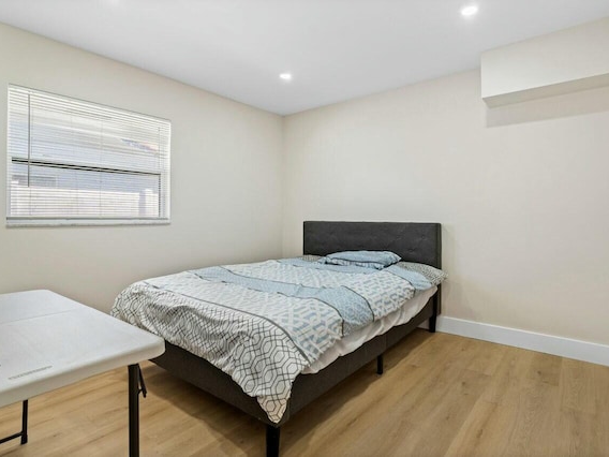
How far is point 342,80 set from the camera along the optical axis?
3.51m

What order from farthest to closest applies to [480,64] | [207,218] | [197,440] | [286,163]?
[286,163] → [207,218] → [480,64] → [197,440]

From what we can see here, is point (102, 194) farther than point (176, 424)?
Yes

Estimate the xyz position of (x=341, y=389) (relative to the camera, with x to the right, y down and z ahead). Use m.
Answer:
(0.25, 1.09, 2.28)

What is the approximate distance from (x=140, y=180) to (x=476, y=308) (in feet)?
11.5

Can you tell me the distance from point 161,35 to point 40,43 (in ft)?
3.10

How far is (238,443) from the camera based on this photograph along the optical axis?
5.75 feet

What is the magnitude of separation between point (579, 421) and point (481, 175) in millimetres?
2047

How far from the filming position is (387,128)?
3.75m

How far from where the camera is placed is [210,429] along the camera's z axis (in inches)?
73.9

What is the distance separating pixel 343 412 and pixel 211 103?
3416mm

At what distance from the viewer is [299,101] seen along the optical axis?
4.18 m

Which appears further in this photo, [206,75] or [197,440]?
[206,75]

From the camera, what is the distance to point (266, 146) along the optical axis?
4.58 m

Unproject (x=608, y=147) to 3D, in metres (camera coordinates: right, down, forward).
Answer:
(2.36, -0.63, 2.53)

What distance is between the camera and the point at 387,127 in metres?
3.75

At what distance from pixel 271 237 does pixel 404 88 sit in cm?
249

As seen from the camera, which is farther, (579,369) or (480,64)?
(480,64)

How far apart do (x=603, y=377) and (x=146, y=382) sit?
3.28 metres

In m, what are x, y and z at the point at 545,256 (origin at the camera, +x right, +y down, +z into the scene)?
(2.06, 0.24, 2.81)

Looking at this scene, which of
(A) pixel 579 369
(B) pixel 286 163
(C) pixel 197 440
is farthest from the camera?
(B) pixel 286 163

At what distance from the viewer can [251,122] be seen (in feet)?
14.4

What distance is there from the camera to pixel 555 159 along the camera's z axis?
2751 mm
